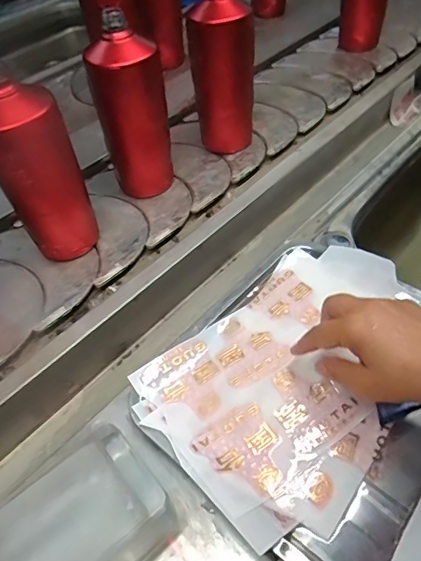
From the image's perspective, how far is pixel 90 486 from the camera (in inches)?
14.29

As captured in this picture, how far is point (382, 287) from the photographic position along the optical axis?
49.1cm

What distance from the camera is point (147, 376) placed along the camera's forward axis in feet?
1.454

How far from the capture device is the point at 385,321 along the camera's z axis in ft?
1.172

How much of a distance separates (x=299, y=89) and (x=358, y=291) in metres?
0.445

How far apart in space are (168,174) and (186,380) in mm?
295

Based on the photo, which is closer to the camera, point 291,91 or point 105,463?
point 105,463

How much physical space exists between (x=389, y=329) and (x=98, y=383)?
302mm

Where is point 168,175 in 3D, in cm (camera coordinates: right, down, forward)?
(-5.6, -13.9, 62.0)

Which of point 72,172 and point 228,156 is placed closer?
point 72,172

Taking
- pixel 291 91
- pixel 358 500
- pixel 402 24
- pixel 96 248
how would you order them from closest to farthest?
pixel 358 500
pixel 96 248
pixel 291 91
pixel 402 24

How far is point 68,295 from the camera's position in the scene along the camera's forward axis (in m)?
0.511

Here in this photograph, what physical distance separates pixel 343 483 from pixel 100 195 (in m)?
0.459

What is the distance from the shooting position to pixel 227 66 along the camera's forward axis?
0.596 metres

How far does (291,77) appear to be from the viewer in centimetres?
82.2

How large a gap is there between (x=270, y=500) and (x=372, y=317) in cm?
16.2

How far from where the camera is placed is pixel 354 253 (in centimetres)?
51.7

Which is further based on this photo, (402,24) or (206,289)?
(402,24)

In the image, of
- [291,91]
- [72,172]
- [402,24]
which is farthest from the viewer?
[402,24]

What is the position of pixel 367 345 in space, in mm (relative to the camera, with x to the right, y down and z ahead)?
(119, 49, 352)

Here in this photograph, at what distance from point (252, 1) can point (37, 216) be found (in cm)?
79.9

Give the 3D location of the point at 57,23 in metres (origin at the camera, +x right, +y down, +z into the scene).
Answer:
(-0.383, -0.645, 1.166)

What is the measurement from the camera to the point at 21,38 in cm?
113.9
